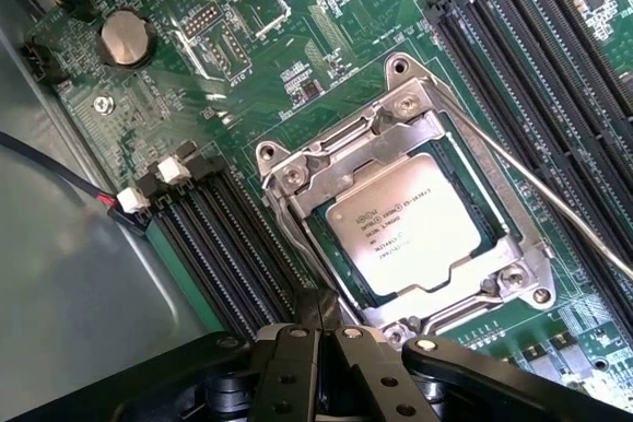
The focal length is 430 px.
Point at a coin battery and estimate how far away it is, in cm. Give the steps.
Position in the image: (125, 36)
Edges: (113, 13), (141, 59)
Size in pixels = √((141 - 113)² + (59 - 13)²) = 54 px
Physical size ≈ 2.0 cm
Depth = focal length × physical size / size in pixels = 430 × 2.0 / 54 = 15.9 cm
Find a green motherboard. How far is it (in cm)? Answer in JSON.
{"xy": [179, 82], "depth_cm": 16.5}
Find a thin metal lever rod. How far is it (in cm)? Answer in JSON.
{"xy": [534, 177], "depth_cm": 13.9}
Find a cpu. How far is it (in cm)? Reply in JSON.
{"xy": [409, 225], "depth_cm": 14.8}
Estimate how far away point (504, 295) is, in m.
0.147
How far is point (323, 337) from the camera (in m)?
0.120
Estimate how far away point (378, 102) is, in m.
0.146
